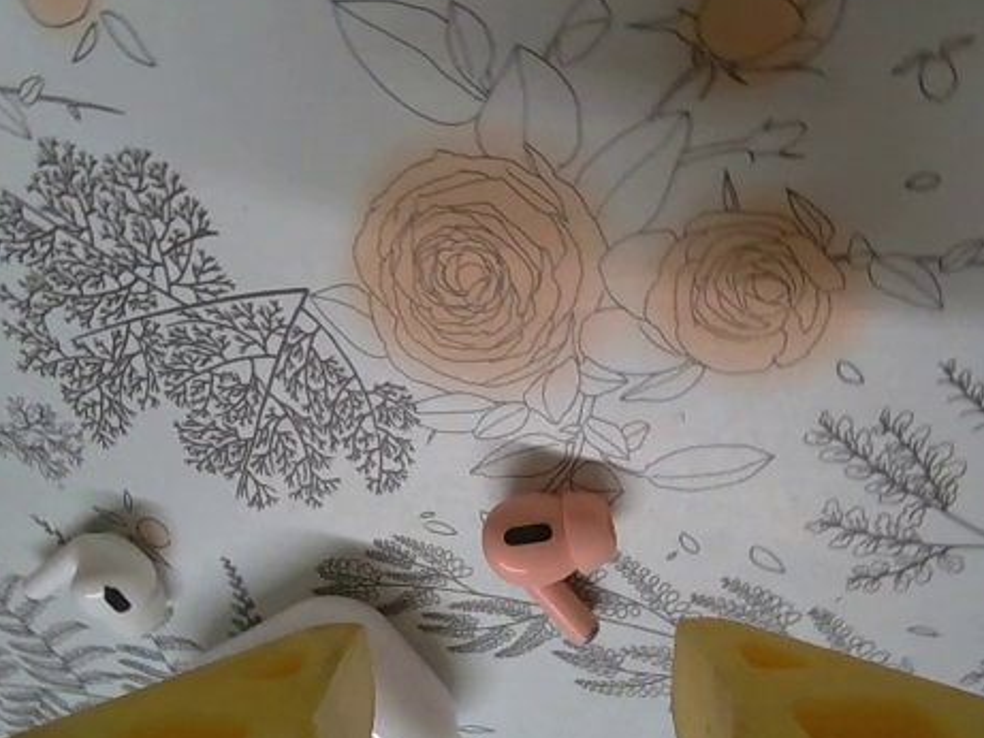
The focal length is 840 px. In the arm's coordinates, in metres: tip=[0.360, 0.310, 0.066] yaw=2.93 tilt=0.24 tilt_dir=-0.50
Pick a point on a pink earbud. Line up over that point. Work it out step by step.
Pink earbud: pixel (547, 542)
Where the gripper would land: (586, 443)
Error right in the image: about -0.005 m
Error up in the image: about -0.012 m
Image right, in the arm's axes = (cos(yaw), sin(yaw)) = (cos(2.93), sin(2.93)) = (-0.978, 0.210)
Image up, in the arm's axes = (-sin(yaw), cos(yaw)) = (-0.210, -0.978)
Move = error right * image right + error up * image up = -0.005 * (-0.978, 0.210) + (-0.012) * (-0.210, -0.978) = (0.007, 0.011) m
New position = tip + move = (0.360, 0.310) + (0.007, 0.011) = (0.367, 0.321) m
Length of the move = sqrt(0.007^2 + 0.011^2) = 0.013 m
Lined up already (within 0.02 m)? 0.013 < 0.02, so yes
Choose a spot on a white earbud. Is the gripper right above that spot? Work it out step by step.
White earbud: pixel (99, 579)
Where the gripper would land: (586, 443)
Error right in the image: about -0.091 m
Error up in the image: about -0.031 m
Image right, in the arm's axes = (cos(yaw), sin(yaw)) = (cos(2.93), sin(2.93)) = (-0.978, 0.210)
Image up, in the arm's axes = (-sin(yaw), cos(yaw)) = (-0.210, -0.978)
Move = error right * image right + error up * image up = -0.091 * (-0.978, 0.210) + (-0.031) * (-0.210, -0.978) = (0.096, 0.011) m
New position = tip + move = (0.360, 0.310) + (0.096, 0.011) = (0.456, 0.321) m
Length of the move = sqrt(0.096^2 + 0.011^2) = 0.097 m
Lined up (within 0.02 m)? 0.097 >= 0.02, so no
